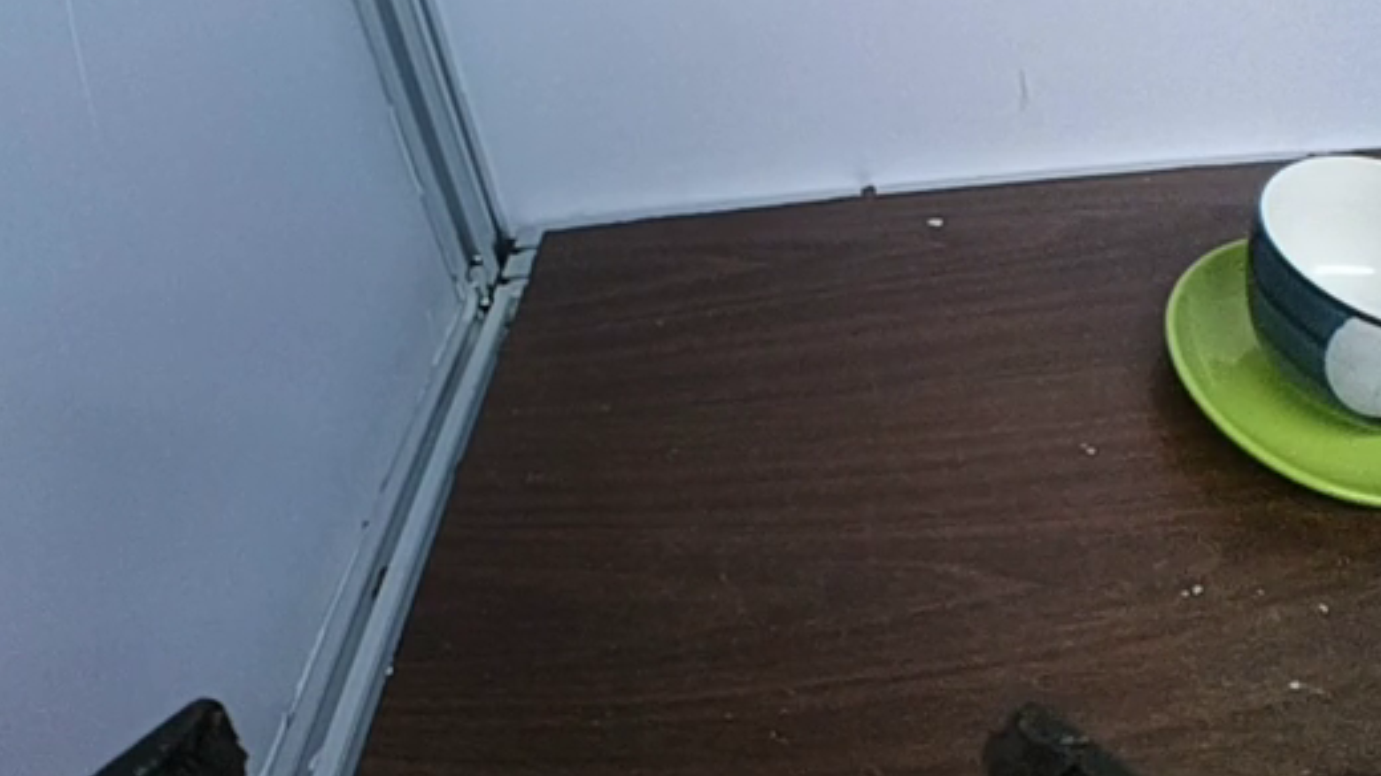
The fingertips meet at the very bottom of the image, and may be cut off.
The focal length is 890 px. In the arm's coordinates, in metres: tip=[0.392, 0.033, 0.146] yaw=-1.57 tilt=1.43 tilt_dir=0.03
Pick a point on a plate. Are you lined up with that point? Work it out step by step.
Plate: at (1361, 463)
Where the gripper would land if lowered straight down: below the image
Gap right in the image ~ 0.230 m
Gap up in the image ~ 0.112 m
Image right, in the arm's axes = (cos(yaw), sin(yaw)) = (cos(-1.57), sin(-1.57)) = (0.001, -1.000)
Image up, in the arm's axes = (-sin(yaw), cos(yaw)) = (1.000, 0.001)
Move = gap right * image right + gap up * image up = 0.230 * (0.001, -1.000) + 0.112 * (1.000, 0.001) = (0.112, -0.230) m
Goal = tip + move = (0.392, 0.033) + (0.112, -0.230) = (0.504, -0.197) m
Length of the move = sqrt(0.112**2 + (-0.230)**2) = 0.256 m
Lined up (within 0.02 m)? 0.256 >= 0.02, so no
